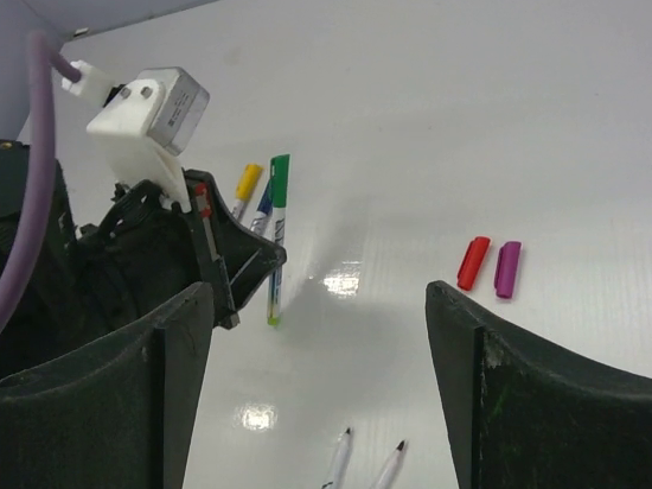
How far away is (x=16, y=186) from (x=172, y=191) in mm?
86

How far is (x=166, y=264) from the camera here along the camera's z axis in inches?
10.31

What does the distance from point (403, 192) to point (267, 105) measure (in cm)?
20.7

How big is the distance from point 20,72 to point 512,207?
2.542ft

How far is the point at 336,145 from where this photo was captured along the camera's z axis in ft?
1.487

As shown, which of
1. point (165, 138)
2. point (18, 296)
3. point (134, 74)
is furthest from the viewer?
point (134, 74)

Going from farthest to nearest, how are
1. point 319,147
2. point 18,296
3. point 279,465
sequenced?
point 319,147 > point 279,465 > point 18,296

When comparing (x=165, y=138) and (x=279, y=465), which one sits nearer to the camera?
(x=165, y=138)

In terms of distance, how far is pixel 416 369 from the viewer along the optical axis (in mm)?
336

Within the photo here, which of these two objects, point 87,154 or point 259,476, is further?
point 87,154

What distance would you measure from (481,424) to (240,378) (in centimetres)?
31.5

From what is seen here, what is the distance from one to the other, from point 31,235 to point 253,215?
292 mm

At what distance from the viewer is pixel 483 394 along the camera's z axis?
0.098 metres

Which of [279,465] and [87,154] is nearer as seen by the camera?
[279,465]

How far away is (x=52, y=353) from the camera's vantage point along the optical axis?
211 millimetres

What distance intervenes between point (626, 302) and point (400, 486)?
0.192 metres

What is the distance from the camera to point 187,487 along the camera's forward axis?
14.27 inches

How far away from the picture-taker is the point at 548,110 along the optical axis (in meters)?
0.383

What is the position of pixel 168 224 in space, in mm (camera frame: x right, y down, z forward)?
(-90, -11, 266)

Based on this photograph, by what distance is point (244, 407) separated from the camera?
0.373 m

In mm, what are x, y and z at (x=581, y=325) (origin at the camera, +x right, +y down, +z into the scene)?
(169, 54, 308)

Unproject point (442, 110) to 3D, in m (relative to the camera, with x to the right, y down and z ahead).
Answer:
(0.106, -0.121, 0.423)

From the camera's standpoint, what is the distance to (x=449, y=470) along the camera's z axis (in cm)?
30.1
